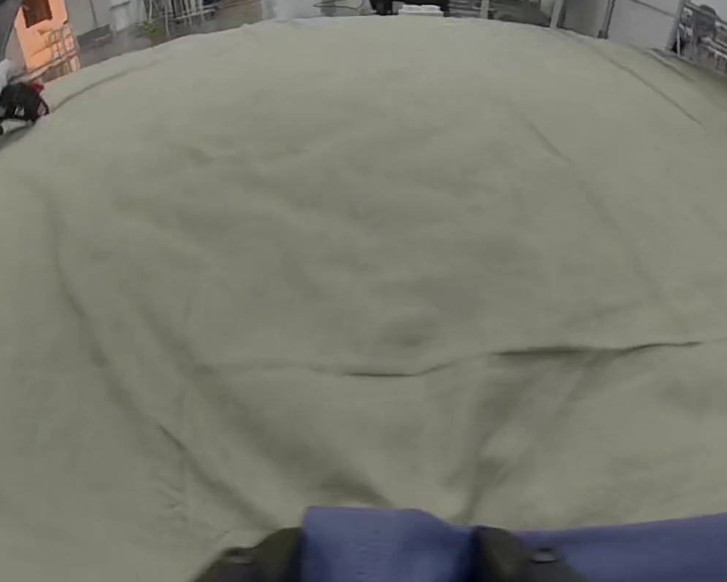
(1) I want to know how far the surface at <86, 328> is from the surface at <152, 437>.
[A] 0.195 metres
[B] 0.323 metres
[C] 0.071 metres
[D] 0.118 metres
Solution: C
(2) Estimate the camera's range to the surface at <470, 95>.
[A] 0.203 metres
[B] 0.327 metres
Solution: B
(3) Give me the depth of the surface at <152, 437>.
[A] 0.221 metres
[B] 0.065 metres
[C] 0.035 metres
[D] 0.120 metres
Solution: D
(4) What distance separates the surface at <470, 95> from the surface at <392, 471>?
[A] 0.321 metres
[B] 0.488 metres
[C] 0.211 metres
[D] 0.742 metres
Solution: A
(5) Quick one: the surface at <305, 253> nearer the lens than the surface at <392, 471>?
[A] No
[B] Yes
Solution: A
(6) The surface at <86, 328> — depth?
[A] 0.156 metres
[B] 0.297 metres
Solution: A
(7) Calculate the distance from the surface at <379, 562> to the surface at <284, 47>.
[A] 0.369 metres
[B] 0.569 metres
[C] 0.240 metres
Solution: B
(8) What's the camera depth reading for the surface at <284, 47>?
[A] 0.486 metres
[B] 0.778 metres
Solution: A
